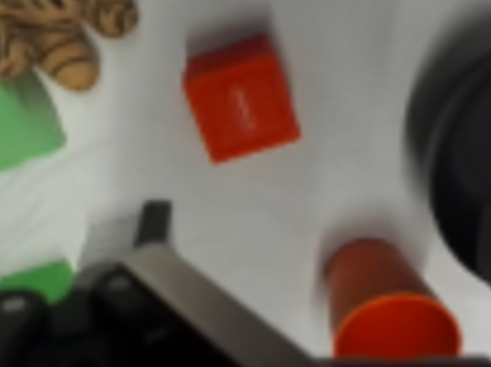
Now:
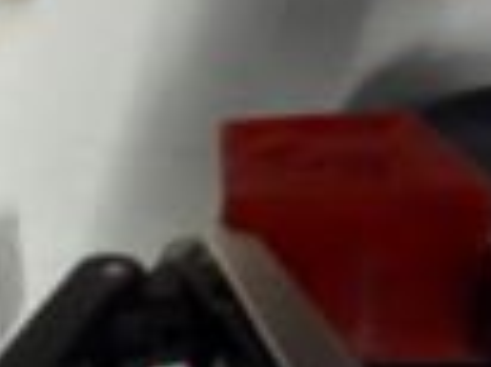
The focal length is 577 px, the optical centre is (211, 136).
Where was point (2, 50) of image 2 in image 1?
[120, 80]
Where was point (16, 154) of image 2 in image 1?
[149, 161]
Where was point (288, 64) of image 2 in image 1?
[363, 39]
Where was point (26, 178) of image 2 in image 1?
[161, 178]
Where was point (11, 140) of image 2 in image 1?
[143, 151]
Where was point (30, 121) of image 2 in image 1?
[155, 132]
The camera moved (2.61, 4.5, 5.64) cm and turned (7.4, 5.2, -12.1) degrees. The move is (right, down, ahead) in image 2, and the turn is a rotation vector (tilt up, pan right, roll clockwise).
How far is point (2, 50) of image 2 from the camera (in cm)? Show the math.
In image 1: (120, 80)
Lens distortion: small
Without the rotation = (120, 80) rotated by (-7.4, -5.2, 12.1) degrees = (73, 130)
Disparity in y = 130 - 50 = 80 px
Pixels from centre = 130 - 136 = -6 px
Depth = (focal length * move down - pixels from centre * move ahead) / disparity = (577 * 4.5 - (-6) * 5.64) / 80 = (2596.5 - (-33.84)) / 80 = 2630.34 / 80 = 32.9 cm
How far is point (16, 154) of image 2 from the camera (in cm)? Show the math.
In image 1: (149, 161)
Lens distortion: small
Without the rotation = (149, 161) rotated by (-7.4, -5.2, 12.1) degrees = (83, 217)
Disparity in x = 83 - 16 = 67 px
Pixels from centre = 83 - 211 = -128 px
Depth = (focal length * move right - pixels from centre * move ahead) / disparity = (577 * 2.61 - (-128) * 5.64) / 67 = (1505.97 - (-721.92)) / 67 = 2227.89 / 67 = 33.3 cm
